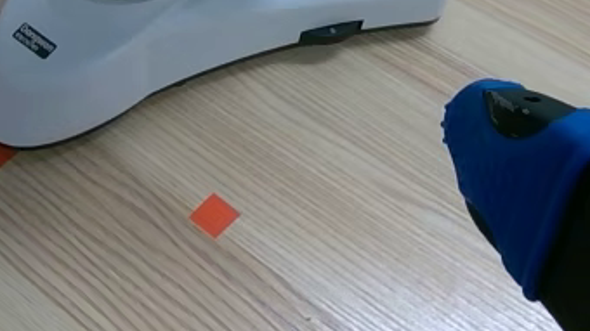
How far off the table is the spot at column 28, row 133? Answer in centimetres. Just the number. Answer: 2.4
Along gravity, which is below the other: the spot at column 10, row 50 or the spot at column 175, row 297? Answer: spot at column 175, row 297
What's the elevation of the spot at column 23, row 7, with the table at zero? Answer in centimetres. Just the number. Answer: 6.0
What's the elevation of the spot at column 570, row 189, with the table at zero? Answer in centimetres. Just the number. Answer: 24.8
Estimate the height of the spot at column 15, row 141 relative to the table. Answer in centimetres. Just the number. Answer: 1.8
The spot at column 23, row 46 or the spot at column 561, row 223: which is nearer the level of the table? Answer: spot at column 23, row 46
